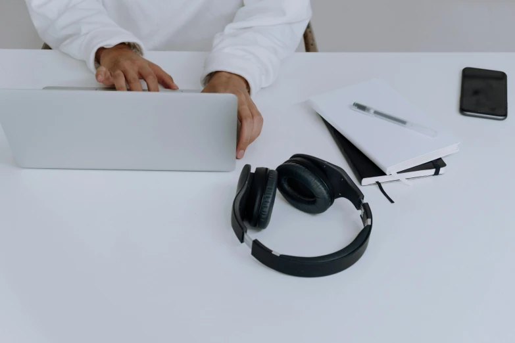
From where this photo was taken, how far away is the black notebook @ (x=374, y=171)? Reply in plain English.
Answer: From the viewpoint of this photo, the black notebook @ (x=374, y=171) is 39.5 inches away.
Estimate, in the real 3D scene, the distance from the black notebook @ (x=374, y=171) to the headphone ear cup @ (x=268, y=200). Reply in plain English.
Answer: The actual distance between the black notebook @ (x=374, y=171) and the headphone ear cup @ (x=268, y=200) is close to 7.5 inches.
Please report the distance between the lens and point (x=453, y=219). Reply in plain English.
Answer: The distance from the camera to point (x=453, y=219) is 37.3 inches.
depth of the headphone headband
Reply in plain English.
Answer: The image puts the headphone headband at a depth of 33.4 inches.
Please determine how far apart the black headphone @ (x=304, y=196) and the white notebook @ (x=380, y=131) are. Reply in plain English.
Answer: The real-world distance between the black headphone @ (x=304, y=196) and the white notebook @ (x=380, y=131) is approximately 7.5 inches.
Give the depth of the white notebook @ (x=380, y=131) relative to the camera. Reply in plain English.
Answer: From the viewpoint of this photo, the white notebook @ (x=380, y=131) is 41.8 inches away.
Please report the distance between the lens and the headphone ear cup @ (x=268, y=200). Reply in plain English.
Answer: From the viewpoint of this photo, the headphone ear cup @ (x=268, y=200) is 35.3 inches away.
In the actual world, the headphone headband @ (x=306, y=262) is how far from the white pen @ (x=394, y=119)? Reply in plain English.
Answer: The actual distance between the headphone headband @ (x=306, y=262) and the white pen @ (x=394, y=119) is close to 13.1 inches.
